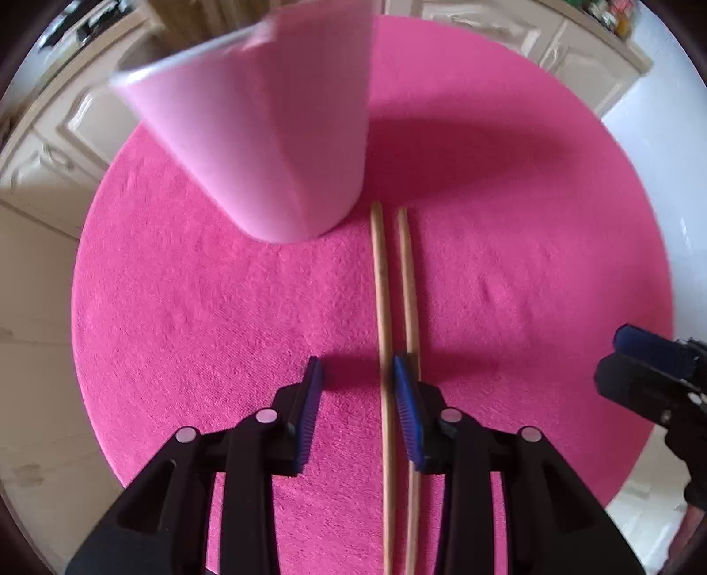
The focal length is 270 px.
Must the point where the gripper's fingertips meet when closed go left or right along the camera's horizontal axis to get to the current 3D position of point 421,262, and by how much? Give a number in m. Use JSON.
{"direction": "right", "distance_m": 0.030}

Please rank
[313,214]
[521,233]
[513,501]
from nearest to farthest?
[513,501] < [313,214] < [521,233]

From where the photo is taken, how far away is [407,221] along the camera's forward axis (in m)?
0.121

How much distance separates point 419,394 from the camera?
0.280 ft

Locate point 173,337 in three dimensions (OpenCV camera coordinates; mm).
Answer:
(-90, 20, 111)

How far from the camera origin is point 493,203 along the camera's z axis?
0.412 feet

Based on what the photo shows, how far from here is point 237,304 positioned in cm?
11.5

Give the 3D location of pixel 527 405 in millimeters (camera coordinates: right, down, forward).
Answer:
(85, 54, 108)

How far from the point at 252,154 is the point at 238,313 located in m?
0.074

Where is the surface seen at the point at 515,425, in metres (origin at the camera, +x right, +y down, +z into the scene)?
(0.078, 0.063, 0.106)

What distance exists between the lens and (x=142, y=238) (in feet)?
0.393

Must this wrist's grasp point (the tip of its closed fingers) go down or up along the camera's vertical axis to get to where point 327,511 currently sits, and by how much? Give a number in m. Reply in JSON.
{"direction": "down", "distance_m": 0.065}

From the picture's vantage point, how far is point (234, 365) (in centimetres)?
11.0

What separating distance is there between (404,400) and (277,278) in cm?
7.4

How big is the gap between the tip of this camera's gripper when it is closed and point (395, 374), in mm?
29

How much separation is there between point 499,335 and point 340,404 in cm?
7.9

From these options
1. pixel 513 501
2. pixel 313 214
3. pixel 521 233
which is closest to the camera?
pixel 513 501

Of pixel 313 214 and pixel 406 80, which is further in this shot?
pixel 406 80

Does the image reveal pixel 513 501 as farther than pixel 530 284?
No

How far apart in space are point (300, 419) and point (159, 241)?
122 mm

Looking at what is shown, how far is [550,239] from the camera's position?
0.404 ft

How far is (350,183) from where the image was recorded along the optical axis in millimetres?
104

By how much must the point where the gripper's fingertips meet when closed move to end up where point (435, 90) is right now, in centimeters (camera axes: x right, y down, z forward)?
(5.5, -17.6, 1.0)

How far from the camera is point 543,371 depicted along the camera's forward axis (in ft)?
0.364

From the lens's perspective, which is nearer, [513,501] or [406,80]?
[513,501]

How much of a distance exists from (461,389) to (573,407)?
0.079m

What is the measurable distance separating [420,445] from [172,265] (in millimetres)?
137
